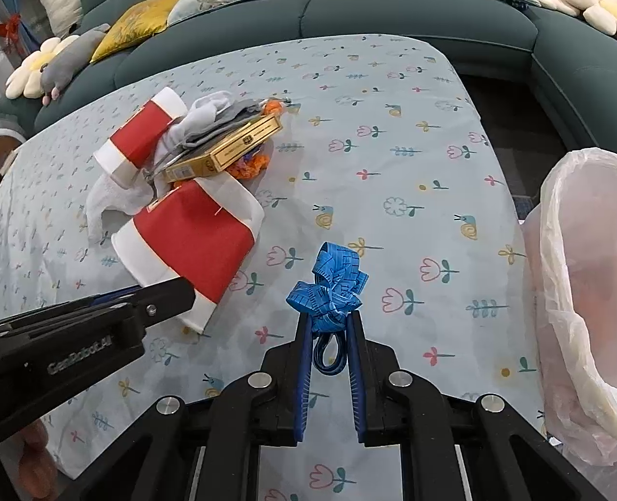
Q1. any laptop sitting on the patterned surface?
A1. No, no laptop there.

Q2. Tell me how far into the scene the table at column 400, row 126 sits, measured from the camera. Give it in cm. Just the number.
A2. 23.5

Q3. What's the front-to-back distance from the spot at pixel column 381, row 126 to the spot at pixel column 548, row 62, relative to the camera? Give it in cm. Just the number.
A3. 23.3

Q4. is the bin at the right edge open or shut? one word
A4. Open

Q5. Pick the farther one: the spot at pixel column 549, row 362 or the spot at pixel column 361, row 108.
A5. spot at pixel column 361, row 108

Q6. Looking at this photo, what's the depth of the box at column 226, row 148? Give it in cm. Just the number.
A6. 15.9

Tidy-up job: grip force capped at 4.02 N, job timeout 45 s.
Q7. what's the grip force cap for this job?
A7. The grip force is capped at 4.02 N.

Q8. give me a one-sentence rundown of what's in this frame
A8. A black two-jaw gripper holds a bunched-up blue item above a pale patterned cover, with a pile of red and white items and a small yellowish box to the left, a lined bin on the right and a dark green sofa behind.

